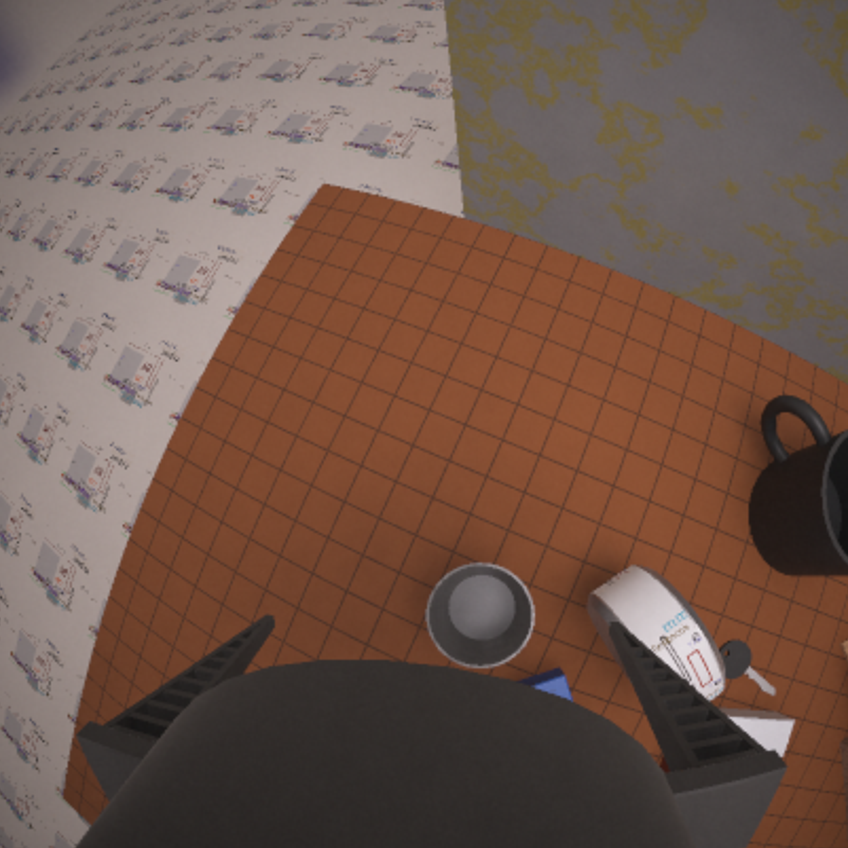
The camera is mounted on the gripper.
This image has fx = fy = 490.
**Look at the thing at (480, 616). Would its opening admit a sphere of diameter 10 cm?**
Nope

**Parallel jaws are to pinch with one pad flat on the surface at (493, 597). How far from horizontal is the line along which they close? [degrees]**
90

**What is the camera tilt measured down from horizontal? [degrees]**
72

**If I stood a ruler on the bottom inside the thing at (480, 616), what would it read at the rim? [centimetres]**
4

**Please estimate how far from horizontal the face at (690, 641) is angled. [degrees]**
7

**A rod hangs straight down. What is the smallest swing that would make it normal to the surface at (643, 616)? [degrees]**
38

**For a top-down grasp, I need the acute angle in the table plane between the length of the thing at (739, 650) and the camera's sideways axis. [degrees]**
28

